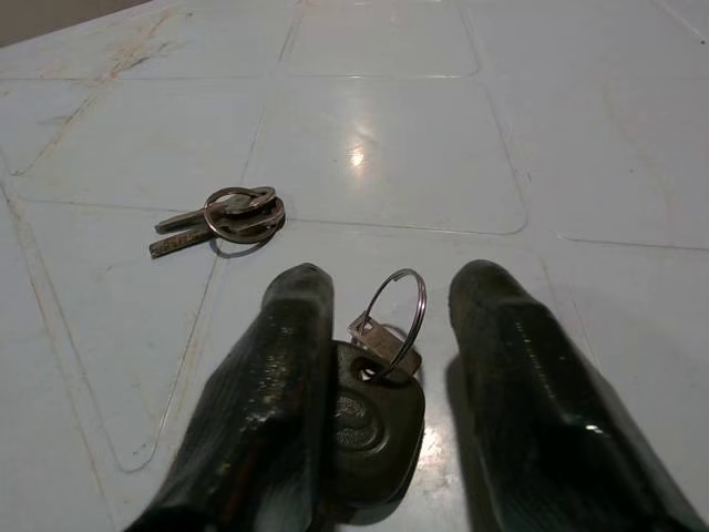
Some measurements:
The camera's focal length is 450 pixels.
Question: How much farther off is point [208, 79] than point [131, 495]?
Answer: 6.3 inches

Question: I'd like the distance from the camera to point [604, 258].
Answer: 5.6 inches

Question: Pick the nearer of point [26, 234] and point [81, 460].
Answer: point [81, 460]

